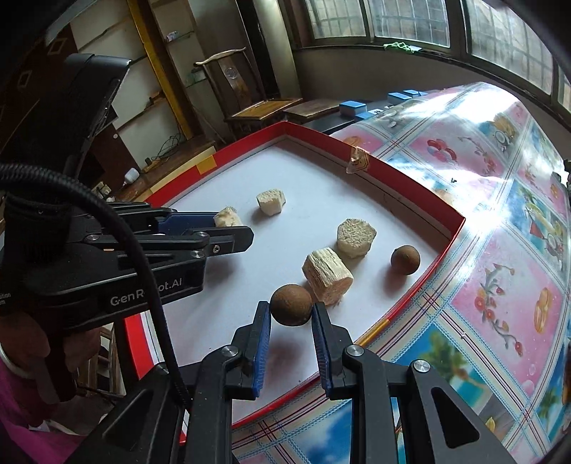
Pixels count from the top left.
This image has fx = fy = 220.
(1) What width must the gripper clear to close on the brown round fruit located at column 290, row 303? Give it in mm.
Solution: Around 22 mm, I'd say.
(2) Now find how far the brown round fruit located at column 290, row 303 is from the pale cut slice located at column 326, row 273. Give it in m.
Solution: 0.030 m or so.
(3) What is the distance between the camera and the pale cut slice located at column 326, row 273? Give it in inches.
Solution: The camera is 5.0 in from the pale cut slice located at column 326, row 273.
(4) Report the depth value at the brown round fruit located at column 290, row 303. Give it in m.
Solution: It's about 0.112 m away.
